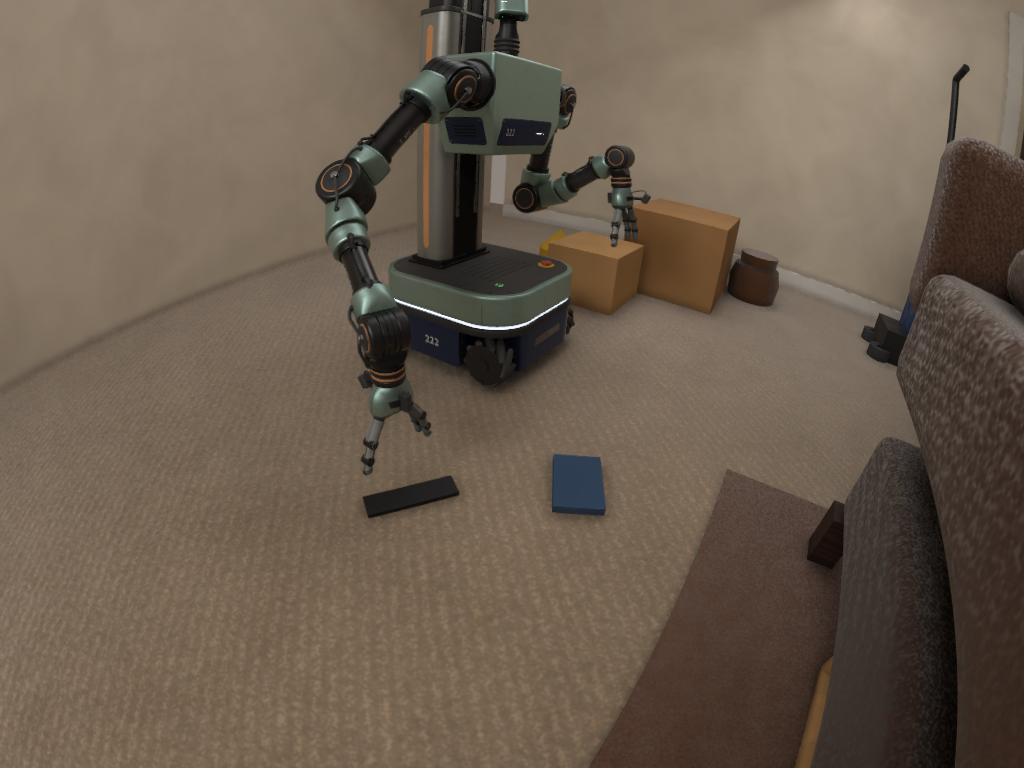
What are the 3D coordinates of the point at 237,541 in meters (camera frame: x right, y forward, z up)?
(-0.500, 0.698, -0.287)

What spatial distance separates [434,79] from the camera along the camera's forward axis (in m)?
0.75

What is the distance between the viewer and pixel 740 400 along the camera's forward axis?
1.20m

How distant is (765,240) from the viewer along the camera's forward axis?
2.24 meters

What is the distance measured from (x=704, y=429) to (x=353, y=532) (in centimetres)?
84.3

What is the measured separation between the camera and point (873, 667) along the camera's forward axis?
31.0cm

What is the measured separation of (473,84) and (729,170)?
6.528 feet

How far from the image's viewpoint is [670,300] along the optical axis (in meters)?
1.81

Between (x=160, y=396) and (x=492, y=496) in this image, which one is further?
(x=160, y=396)

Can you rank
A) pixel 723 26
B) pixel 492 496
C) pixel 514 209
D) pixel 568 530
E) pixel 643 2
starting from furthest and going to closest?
pixel 514 209
pixel 643 2
pixel 723 26
pixel 492 496
pixel 568 530

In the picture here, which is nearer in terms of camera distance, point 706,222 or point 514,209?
point 706,222

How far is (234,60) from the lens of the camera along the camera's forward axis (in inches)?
53.52

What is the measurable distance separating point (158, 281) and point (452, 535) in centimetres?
171.5

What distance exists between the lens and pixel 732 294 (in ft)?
6.48

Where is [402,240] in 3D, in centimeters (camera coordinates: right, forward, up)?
(-61.0, 241.9, 80.0)

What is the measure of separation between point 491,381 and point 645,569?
2.015 ft

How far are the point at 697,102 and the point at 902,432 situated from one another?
202.4 cm

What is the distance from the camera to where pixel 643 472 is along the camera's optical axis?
3.070 ft

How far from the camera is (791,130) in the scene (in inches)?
73.99

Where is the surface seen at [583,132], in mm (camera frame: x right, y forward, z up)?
(449, 2556, 1578)

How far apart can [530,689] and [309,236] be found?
223.6 centimetres

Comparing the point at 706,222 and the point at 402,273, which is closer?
the point at 402,273

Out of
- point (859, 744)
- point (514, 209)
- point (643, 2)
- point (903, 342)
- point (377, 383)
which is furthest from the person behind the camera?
point (514, 209)
